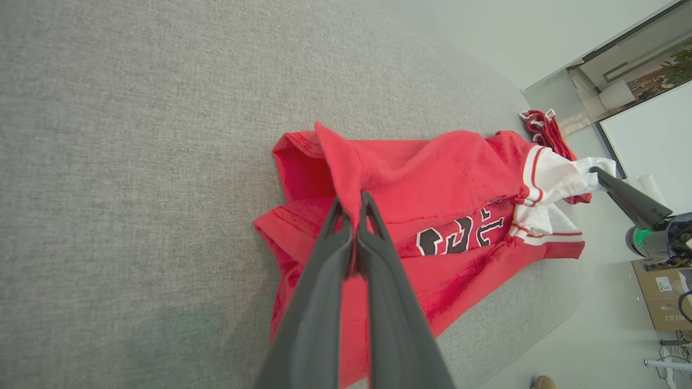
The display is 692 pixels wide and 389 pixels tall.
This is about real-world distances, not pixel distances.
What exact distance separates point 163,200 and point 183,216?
0.013m

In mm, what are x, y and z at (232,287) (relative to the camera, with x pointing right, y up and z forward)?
(-62, -56, 141)

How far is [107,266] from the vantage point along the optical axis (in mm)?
115

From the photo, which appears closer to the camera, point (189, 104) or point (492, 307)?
point (189, 104)

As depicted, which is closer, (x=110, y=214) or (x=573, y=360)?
(x=110, y=214)

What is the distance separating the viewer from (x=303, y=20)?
23.9cm

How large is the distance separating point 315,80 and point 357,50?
0.078 meters

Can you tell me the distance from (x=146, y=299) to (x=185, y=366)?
0.123ft

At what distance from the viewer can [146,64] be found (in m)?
0.151

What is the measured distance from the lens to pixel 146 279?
0.401 feet

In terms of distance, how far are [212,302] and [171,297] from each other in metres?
0.020

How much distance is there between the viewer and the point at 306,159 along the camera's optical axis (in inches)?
6.90

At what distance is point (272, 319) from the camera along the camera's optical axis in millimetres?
147

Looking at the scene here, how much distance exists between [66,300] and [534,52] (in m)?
1.201

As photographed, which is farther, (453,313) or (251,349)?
(453,313)

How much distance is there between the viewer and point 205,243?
140 mm

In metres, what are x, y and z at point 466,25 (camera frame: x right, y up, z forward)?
(0.346, 0.461, 0.744)

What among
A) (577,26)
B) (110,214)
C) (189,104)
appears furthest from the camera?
(577,26)

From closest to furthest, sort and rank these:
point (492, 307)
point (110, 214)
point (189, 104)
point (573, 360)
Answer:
point (110, 214), point (189, 104), point (492, 307), point (573, 360)

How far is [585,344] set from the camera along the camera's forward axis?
111.5 centimetres

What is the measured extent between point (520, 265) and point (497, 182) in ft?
0.338

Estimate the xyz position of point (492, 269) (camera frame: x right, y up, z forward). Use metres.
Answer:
(0.140, -0.081, 0.247)

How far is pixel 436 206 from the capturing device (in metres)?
0.215
